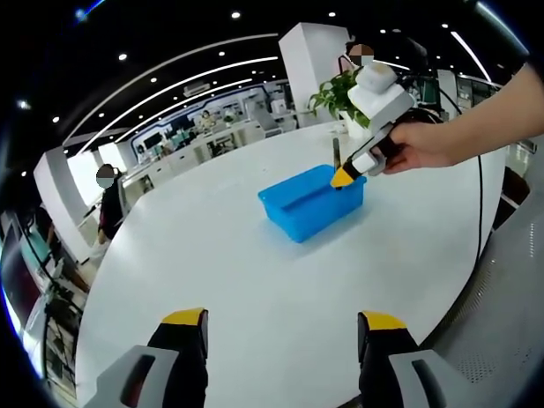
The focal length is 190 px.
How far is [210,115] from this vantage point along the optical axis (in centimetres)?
467.4

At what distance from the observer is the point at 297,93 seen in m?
3.054

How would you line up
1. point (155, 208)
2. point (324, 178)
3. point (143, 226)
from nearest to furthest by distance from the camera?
1. point (324, 178)
2. point (143, 226)
3. point (155, 208)

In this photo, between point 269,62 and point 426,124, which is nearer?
point 426,124

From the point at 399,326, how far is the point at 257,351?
6.18 inches

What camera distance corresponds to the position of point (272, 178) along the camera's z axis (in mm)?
536

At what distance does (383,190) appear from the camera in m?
0.344

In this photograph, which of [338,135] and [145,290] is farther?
[338,135]

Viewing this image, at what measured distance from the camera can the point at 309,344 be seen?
0.150m

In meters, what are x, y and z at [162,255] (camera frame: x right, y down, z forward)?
(-0.253, 0.110, 0.362)

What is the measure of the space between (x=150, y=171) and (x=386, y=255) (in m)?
2.822

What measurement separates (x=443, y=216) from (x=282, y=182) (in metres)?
0.321

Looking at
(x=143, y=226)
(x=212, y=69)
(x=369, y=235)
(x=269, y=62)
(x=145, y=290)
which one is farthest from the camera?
(x=269, y=62)

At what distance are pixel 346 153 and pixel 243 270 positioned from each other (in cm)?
50.0

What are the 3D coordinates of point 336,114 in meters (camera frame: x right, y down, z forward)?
(0.283, -0.416, 0.741)

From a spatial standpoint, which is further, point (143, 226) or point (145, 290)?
point (143, 226)

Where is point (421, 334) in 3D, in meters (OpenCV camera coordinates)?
(0.153, 0.131, 0.108)

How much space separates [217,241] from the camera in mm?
351

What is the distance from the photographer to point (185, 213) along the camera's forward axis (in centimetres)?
50.9

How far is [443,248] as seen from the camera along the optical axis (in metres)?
0.181

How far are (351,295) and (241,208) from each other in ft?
1.036

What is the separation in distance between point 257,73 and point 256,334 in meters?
5.735

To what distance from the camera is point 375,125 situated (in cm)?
18.9
